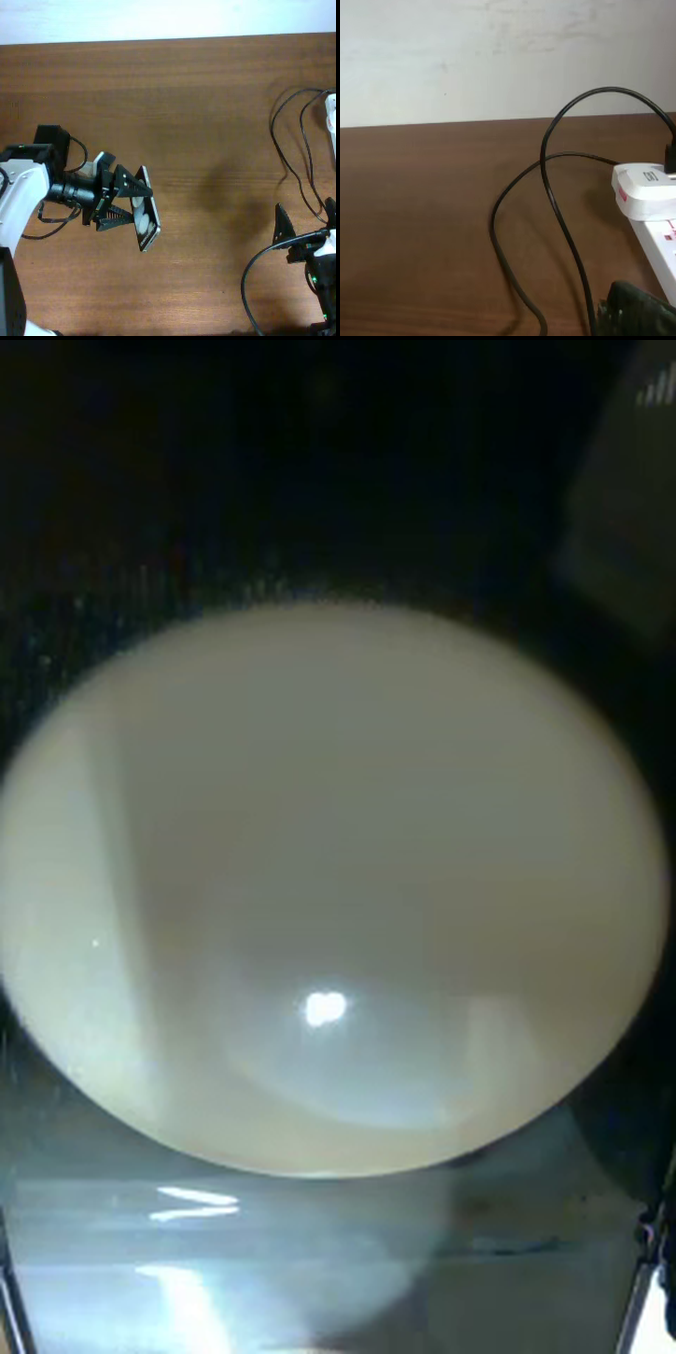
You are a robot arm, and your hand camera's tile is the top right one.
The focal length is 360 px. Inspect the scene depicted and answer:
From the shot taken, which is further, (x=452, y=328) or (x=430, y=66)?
(x=430, y=66)

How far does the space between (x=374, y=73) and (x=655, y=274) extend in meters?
0.50

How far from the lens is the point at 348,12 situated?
530 mm

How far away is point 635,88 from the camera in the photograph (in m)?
0.63

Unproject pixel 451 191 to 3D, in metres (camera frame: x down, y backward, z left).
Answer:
(0.030, -0.445, 0.072)

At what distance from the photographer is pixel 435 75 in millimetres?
591

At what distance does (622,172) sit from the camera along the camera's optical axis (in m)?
0.38

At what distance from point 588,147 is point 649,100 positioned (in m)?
0.15

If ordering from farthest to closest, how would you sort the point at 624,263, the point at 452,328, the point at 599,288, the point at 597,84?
the point at 597,84
the point at 624,263
the point at 599,288
the point at 452,328

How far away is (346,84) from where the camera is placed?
58.6 centimetres

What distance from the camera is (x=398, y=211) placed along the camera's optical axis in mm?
407

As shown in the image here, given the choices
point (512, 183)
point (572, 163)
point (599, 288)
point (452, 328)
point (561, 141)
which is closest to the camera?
point (452, 328)

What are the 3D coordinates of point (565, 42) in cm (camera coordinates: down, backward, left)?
(-19.7, -58.3, -8.7)

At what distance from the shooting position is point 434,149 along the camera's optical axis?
1.788ft

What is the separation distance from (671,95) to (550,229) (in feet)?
1.24

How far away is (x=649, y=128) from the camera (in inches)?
23.33

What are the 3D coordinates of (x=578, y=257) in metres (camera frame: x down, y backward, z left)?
(0.082, -0.348, -0.063)

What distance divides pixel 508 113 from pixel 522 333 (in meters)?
0.42

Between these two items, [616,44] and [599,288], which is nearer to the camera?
[599,288]

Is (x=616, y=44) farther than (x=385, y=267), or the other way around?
(x=616, y=44)

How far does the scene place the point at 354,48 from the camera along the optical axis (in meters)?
0.56

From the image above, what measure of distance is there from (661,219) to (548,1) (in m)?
0.36

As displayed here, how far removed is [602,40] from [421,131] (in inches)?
12.66
